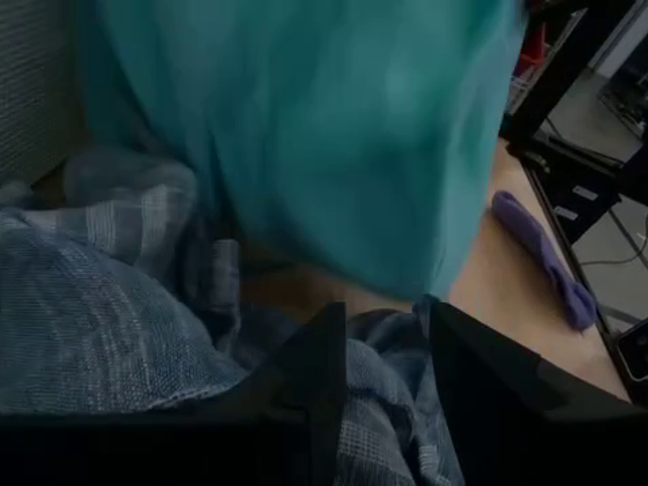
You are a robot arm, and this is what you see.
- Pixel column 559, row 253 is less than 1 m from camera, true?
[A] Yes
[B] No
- A
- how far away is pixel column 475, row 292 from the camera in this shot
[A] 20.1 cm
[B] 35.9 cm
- B
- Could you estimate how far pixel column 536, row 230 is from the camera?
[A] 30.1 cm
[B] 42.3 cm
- B
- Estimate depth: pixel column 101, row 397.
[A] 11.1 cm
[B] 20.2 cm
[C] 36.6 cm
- A
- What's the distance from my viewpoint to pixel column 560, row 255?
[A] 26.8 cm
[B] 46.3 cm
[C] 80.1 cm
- B
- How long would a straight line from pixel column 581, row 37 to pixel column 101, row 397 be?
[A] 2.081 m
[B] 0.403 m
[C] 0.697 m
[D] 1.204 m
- C
